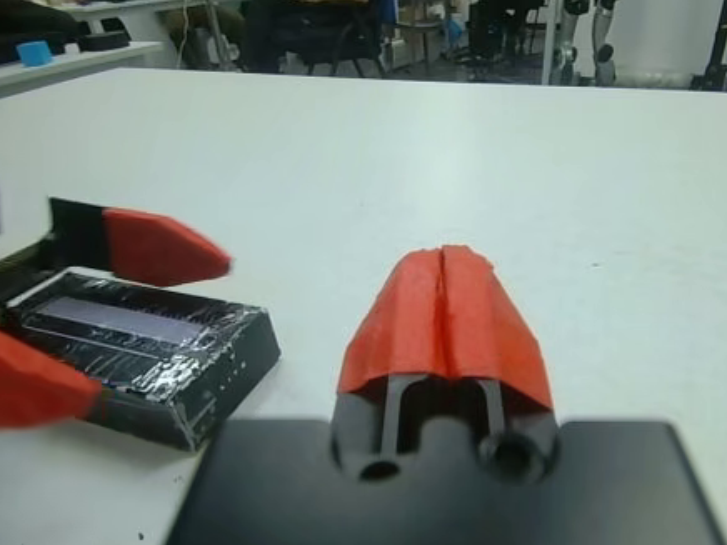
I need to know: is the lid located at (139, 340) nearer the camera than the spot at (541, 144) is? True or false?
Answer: True
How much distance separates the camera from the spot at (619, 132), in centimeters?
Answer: 43.3 cm
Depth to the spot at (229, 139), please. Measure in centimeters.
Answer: 50.9 cm
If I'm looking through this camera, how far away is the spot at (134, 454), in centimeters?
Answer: 18.8 cm
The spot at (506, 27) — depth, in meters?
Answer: 2.910 m
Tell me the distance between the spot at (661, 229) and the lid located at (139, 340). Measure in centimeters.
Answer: 28.0 cm
